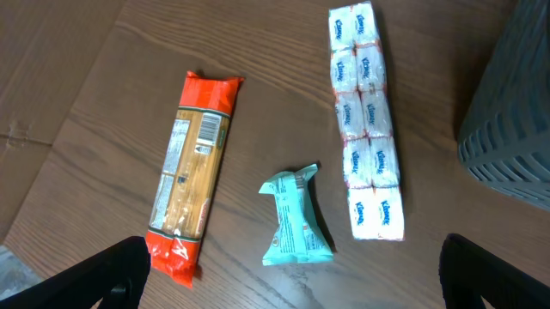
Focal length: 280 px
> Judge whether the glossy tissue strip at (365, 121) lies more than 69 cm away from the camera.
No
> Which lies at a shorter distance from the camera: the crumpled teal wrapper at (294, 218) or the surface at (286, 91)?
crumpled teal wrapper at (294, 218)
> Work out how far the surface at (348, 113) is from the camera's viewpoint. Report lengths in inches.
12.1
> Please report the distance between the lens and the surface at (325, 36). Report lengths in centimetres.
40.6
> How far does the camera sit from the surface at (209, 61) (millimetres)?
451
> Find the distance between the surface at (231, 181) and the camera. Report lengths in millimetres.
408
